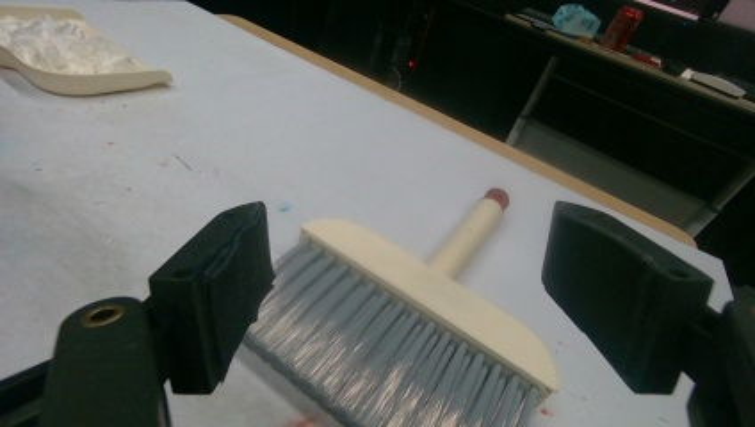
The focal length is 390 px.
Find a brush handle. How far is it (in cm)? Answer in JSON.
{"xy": [449, 260], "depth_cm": 25.0}
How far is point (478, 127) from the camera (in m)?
1.844
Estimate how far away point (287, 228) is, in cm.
26.0
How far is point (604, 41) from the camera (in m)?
1.110
